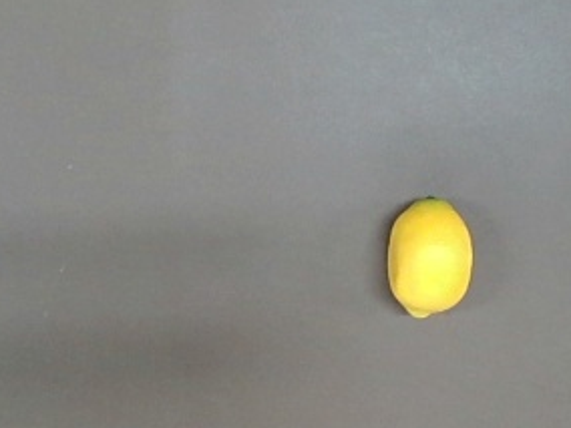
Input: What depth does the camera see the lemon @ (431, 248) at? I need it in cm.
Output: 56.6cm.
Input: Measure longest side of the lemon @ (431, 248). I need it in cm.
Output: 8.7cm.
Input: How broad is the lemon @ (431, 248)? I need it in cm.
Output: 6.0cm.
